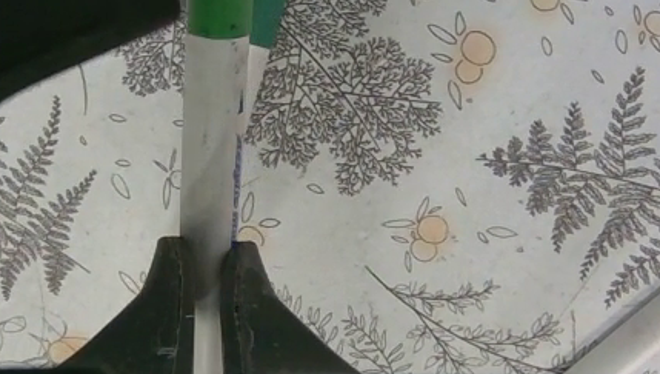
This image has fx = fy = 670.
- Compute the depth of the spot at pixel <654, 160> in camera coordinates. I need it in inches. No need to be exact.
- 9 inches
- Depth to the spot at pixel <356, 323>, please. I need it in inches. No need to be exact.
- 9 inches
- Please tell me the depth of the spot at pixel <16, 337> as seen from the camera. I need it in inches. No need to be exact.
- 9 inches
- Would the spot at pixel <491, 88> be more than 20 inches from the camera in this shot?
- no
